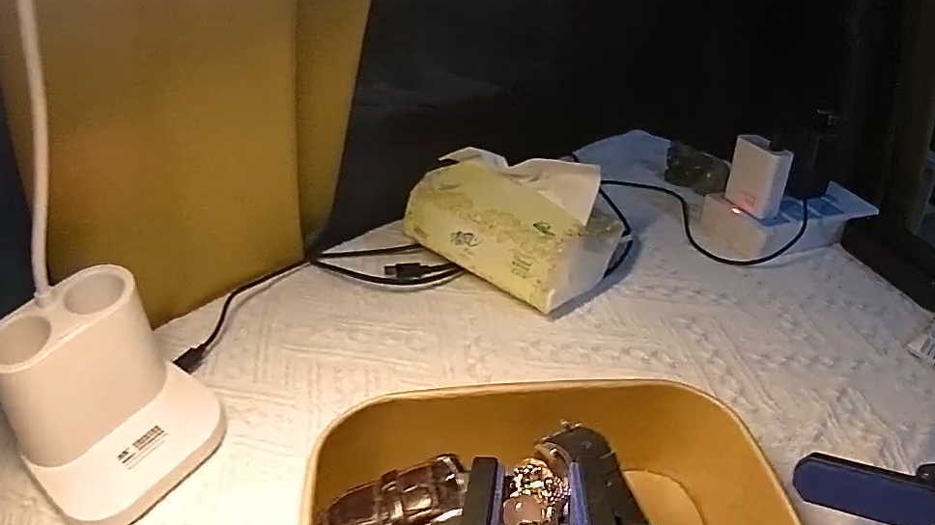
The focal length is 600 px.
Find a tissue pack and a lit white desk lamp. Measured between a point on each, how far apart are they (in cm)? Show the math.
Tissue pack: at (513, 237), depth: about 34.5 cm
Lit white desk lamp: at (98, 401), depth: about 22.1 cm
Gap across the image: about 20.9 cm
Depth gap = 34.5 - 22.1 = 12.4 cm
Straight-line distance = sqrt(gap across the image^2 + depth gap^2) = sqrt(20.9^2 + 12.4^2) = 24.3 cm
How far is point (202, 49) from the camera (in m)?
0.25
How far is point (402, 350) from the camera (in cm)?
32.9
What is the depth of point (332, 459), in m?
0.20
